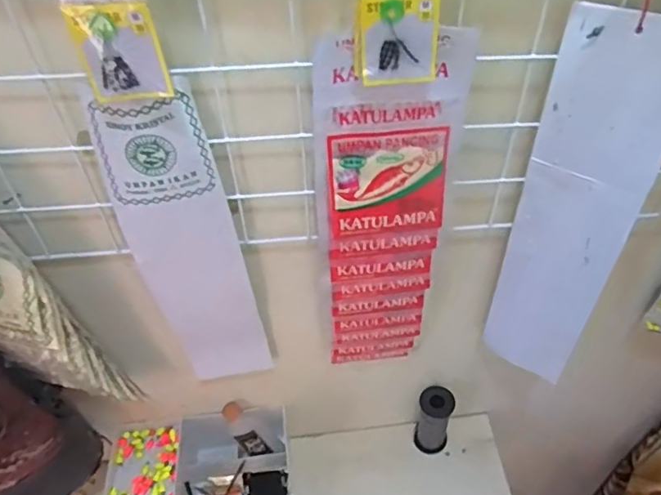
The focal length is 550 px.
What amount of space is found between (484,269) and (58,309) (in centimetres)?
42.7

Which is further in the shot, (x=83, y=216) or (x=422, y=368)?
(x=422, y=368)

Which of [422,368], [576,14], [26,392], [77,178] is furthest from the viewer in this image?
[422,368]

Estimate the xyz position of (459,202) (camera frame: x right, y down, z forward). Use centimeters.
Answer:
(11.8, -4.1, 50.0)

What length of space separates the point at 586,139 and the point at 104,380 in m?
0.514

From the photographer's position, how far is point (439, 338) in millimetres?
722

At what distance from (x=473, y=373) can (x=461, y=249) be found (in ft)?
0.975

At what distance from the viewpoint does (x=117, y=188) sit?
1.491 ft

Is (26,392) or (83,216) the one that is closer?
(83,216)

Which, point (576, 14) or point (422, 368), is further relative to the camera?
point (422, 368)

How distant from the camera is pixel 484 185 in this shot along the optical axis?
19.42 inches

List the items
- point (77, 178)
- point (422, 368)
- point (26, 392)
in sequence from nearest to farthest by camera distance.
point (77, 178) < point (26, 392) < point (422, 368)

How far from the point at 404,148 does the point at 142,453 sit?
554mm

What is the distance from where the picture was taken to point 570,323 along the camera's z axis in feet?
1.812

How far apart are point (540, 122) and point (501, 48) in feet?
0.228

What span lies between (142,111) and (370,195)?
186 millimetres

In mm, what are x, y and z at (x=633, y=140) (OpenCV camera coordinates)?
(237, -84, 421)

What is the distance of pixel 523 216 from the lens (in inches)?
20.22

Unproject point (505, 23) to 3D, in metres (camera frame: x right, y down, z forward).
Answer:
(0.131, -0.167, 0.412)

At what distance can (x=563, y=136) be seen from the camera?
44.6 centimetres

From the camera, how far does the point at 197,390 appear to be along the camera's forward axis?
2.423 feet

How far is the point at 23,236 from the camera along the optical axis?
0.508m

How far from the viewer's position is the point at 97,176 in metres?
0.469
